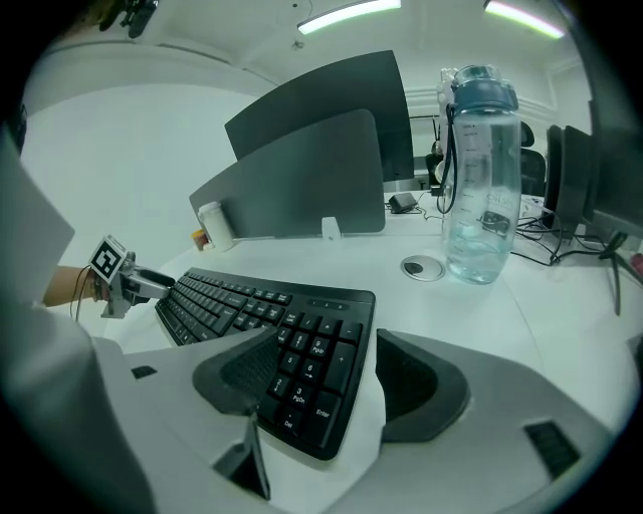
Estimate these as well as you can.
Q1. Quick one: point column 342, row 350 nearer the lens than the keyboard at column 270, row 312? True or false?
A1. true

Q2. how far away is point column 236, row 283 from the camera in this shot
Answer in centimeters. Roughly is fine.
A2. 21 centimeters

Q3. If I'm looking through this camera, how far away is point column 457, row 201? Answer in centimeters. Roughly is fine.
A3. 14 centimeters

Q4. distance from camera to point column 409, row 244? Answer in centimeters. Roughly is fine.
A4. 27 centimeters

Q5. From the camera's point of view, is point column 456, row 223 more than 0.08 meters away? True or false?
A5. true

